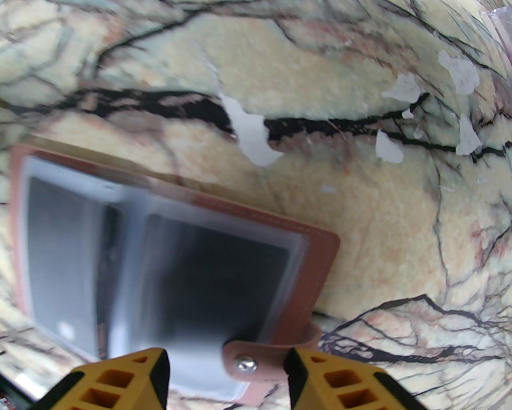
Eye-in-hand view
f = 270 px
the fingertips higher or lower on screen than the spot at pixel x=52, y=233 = Lower.
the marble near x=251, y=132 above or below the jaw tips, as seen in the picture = Above.
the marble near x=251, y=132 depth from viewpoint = 4 in.
